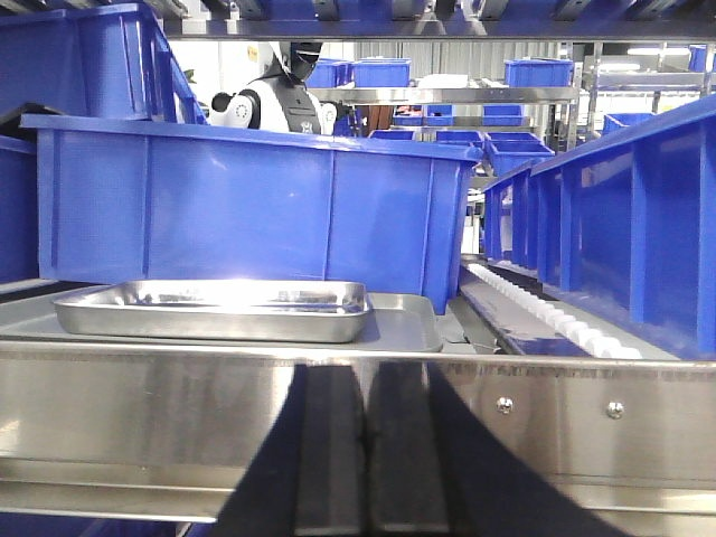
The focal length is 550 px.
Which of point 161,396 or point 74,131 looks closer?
point 161,396

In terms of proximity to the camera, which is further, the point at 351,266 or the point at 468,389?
the point at 351,266

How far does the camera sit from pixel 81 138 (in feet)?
1.837

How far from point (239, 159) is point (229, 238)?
82 mm

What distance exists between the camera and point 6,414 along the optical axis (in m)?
0.275

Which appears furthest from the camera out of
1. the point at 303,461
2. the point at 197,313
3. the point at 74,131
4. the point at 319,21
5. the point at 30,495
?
the point at 319,21

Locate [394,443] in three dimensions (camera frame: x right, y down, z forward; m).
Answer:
(0.006, 0.030, 0.086)

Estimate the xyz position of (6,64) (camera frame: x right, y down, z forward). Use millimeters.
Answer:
(-495, -262, 785)

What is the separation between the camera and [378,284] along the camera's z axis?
58.0cm

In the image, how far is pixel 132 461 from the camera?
0.296 metres

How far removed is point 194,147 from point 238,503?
0.528 metres

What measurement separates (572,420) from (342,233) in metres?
0.319

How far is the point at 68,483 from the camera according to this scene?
278mm

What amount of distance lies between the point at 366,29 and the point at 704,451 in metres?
1.099

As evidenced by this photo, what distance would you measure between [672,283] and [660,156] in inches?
3.72

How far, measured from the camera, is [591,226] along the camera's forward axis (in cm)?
58.2

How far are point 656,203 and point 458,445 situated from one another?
40.8cm

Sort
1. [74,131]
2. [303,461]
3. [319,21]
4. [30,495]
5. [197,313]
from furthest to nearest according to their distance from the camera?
[319,21] → [74,131] → [197,313] → [30,495] → [303,461]

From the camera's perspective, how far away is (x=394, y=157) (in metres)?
0.564

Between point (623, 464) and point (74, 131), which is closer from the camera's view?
point (623, 464)

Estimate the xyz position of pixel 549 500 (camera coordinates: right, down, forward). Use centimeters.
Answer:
(2.4, 3.2, 7.0)

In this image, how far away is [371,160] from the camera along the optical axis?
563mm

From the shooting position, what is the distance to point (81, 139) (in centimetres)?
56.0
